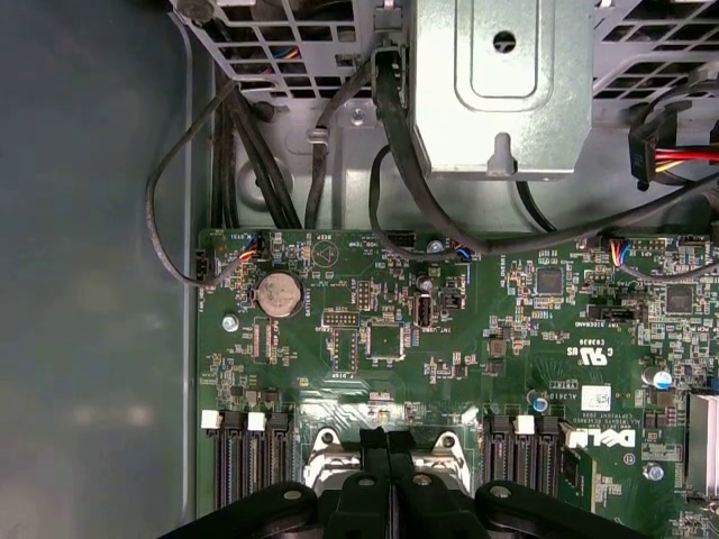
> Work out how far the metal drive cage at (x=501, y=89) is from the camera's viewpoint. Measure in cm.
The metal drive cage at (x=501, y=89) lies at roughly 12.1 cm from the camera.
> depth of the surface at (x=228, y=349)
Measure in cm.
The surface at (x=228, y=349) is at a depth of 20.8 cm.
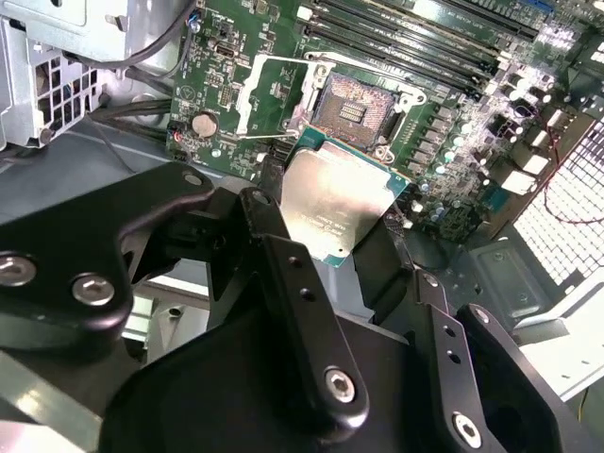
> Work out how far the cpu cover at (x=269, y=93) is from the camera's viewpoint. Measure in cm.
The cpu cover at (x=269, y=93) lies at roughly 30.1 cm from the camera.
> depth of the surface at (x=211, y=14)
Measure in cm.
The surface at (x=211, y=14) is at a depth of 26.9 cm.
